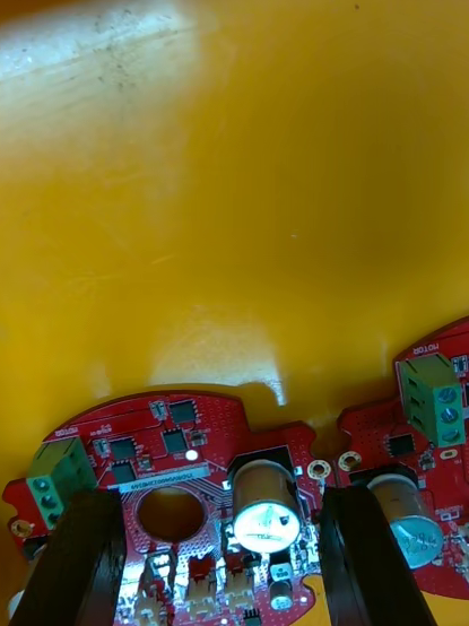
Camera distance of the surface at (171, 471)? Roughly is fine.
The depth is 12 centimetres.
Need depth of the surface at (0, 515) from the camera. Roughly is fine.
13 centimetres from the camera.
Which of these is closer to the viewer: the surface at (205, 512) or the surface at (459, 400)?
the surface at (459, 400)
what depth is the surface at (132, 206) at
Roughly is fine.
9 centimetres or so.
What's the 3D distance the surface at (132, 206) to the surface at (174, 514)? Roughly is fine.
That's roughly 9 centimetres.
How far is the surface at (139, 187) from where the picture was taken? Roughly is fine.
9 centimetres.
